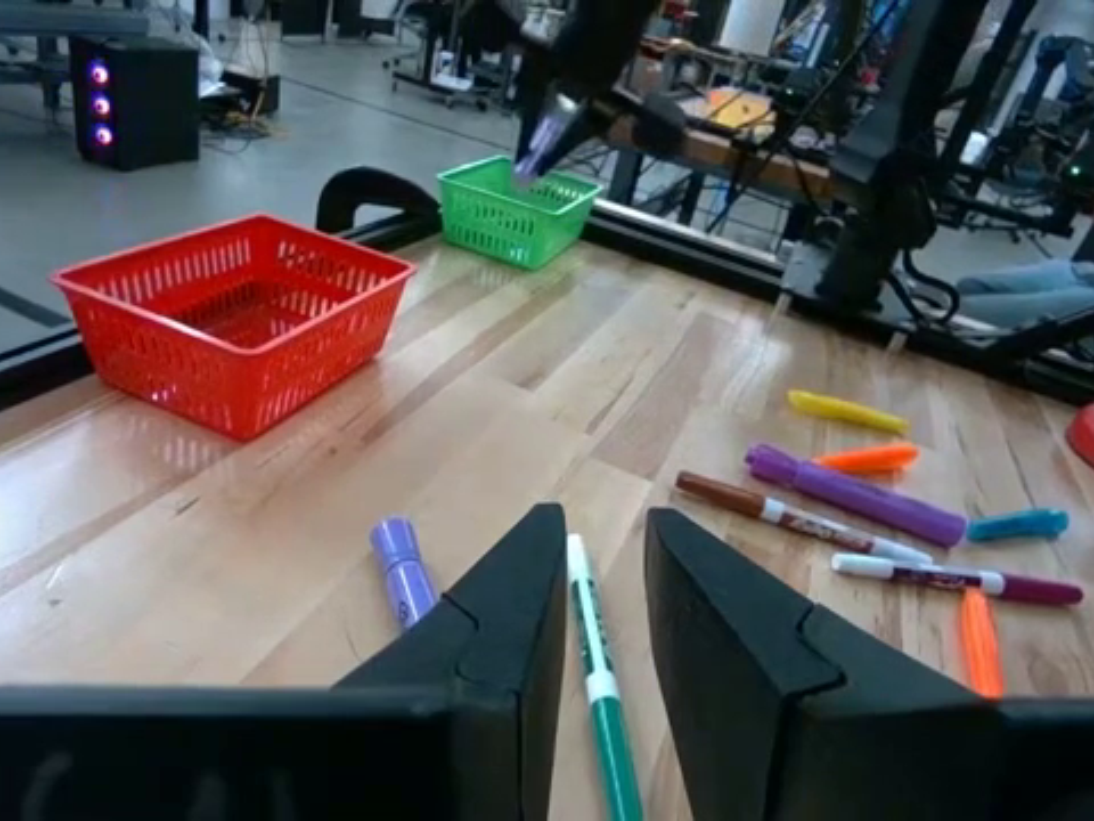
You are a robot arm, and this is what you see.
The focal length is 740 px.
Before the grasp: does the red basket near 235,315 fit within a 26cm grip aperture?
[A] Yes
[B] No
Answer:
[A] Yes
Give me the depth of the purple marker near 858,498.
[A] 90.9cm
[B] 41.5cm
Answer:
[B] 41.5cm
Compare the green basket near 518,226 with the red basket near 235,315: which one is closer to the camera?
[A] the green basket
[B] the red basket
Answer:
[B] the red basket
